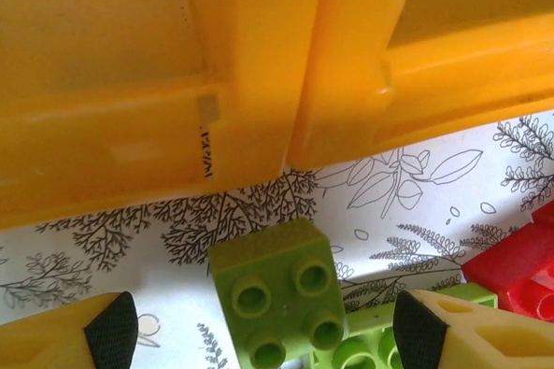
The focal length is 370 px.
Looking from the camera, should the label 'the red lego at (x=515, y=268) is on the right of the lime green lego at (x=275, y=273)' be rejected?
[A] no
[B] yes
A
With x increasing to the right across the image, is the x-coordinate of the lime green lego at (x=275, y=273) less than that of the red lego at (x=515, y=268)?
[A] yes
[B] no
A
